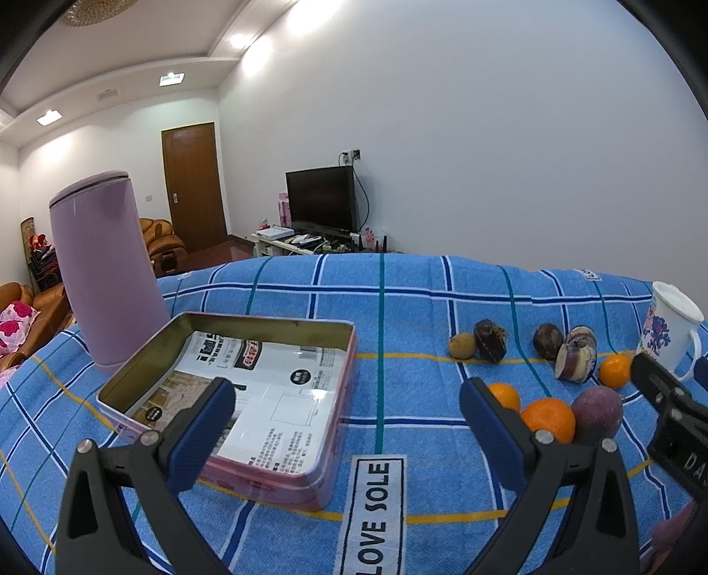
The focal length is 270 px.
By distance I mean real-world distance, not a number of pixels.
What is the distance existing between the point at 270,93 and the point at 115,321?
9.384 ft

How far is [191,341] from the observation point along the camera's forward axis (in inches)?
10.75

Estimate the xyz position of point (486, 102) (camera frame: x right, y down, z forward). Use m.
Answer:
(0.654, -0.937, 0.881)

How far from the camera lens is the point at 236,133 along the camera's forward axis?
113.78 inches

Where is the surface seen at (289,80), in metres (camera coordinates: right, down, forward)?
(-0.514, -2.001, 1.794)

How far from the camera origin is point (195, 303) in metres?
0.337

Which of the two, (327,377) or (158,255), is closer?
(327,377)

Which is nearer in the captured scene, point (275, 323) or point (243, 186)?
point (275, 323)

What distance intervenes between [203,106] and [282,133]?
2.416 meters

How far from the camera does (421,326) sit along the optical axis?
0.281 metres

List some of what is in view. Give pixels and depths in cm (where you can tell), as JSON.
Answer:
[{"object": "tall lilac canister", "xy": [104, 270]}, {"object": "open tin box", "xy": [283, 480], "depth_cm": 11.0}]

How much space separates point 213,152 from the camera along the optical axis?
3.452m

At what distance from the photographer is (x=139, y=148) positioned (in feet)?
8.572

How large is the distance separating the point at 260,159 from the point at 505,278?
9.899 feet

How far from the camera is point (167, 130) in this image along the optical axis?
279.6cm

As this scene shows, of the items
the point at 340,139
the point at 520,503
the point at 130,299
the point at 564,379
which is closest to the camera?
the point at 520,503

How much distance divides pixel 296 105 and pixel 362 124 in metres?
0.867

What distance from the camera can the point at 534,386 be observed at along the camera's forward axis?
0.197 m
